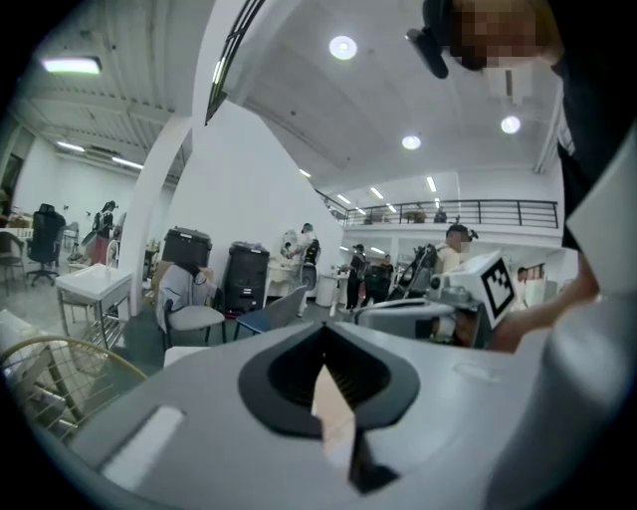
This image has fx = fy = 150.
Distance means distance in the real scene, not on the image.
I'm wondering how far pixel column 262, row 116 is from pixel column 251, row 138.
roughly 3674 mm
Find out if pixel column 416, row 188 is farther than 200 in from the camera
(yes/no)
yes
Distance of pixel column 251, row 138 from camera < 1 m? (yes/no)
no
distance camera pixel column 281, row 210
roughly 3028 mm
